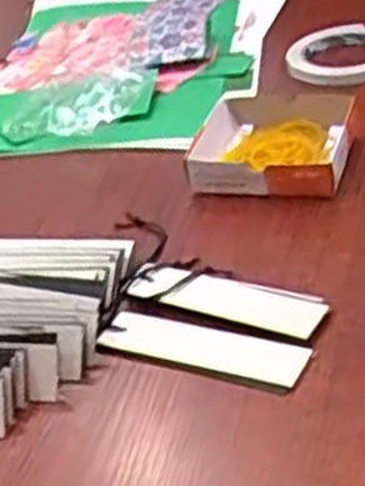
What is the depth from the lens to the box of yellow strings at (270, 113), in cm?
72.7
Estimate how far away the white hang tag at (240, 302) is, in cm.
58.4
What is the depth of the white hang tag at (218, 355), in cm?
55.4
